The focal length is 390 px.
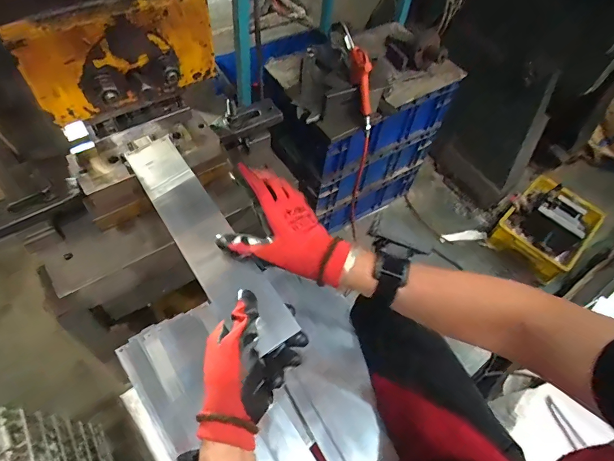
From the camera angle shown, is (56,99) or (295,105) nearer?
(56,99)

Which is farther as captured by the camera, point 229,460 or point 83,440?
point 83,440

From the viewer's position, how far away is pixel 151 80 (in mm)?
382

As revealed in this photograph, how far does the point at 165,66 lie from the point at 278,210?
179 mm

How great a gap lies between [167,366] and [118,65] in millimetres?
402

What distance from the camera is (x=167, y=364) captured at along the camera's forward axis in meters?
0.560

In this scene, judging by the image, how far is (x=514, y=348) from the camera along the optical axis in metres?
0.377

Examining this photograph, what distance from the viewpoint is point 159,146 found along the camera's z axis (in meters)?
0.529

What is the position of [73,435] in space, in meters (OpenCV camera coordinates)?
(-0.453, 0.397, 0.756)

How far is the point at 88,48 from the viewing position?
33.2cm

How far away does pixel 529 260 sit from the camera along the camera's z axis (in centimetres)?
130.6

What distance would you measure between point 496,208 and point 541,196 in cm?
15.4

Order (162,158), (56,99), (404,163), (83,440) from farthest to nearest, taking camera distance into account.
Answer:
(404,163) > (83,440) > (162,158) > (56,99)

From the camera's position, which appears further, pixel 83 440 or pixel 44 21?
pixel 83 440

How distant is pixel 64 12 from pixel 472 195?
56.18 inches

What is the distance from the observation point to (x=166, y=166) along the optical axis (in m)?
0.518

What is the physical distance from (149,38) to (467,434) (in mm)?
560

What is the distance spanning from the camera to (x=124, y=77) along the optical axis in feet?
1.211

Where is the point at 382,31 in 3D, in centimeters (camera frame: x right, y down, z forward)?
(23.2, -60.9, 119.3)

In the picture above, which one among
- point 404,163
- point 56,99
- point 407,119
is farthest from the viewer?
point 404,163

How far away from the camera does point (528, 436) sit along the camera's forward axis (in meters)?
0.713

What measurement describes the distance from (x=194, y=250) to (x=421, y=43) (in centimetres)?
89.7

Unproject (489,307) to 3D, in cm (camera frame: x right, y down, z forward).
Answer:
(18.0, 7.6, 38.4)
